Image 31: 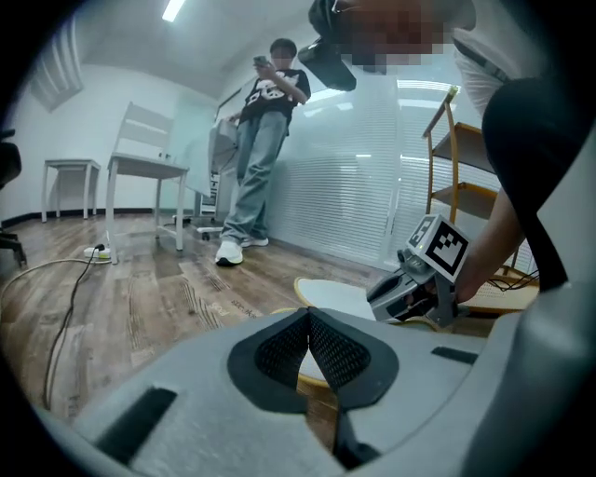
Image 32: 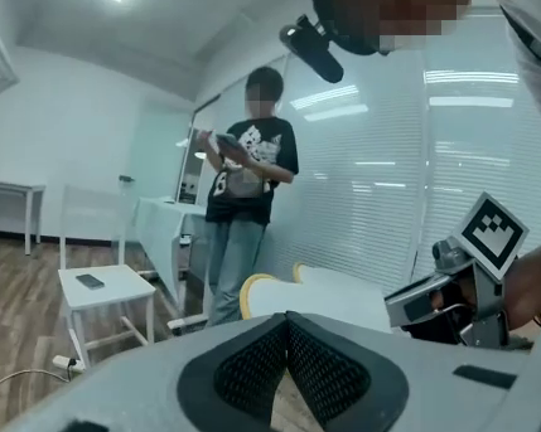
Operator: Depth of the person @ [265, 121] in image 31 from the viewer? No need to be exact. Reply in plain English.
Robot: That's 624 mm.
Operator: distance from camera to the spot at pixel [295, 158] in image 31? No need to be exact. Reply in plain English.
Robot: About 1103 mm.
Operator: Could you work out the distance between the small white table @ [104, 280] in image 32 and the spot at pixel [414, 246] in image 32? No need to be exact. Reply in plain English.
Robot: That's roughly 1453 mm.
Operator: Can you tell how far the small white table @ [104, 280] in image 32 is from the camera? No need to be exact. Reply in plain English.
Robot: 712 mm or so.
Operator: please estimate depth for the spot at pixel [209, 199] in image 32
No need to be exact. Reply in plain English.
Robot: Somewhere near 927 mm.
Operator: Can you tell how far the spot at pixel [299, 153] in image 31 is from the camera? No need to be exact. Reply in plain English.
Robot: 1079 mm from the camera.
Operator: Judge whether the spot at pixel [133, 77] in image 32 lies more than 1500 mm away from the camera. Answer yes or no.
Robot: yes
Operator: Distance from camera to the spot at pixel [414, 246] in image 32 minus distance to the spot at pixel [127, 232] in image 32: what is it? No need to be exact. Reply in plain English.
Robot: Looks like -1628 mm.
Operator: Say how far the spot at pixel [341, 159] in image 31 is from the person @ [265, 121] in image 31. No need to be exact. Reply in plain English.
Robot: It comes to 559 mm.
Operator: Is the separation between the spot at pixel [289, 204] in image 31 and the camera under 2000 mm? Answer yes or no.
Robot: yes
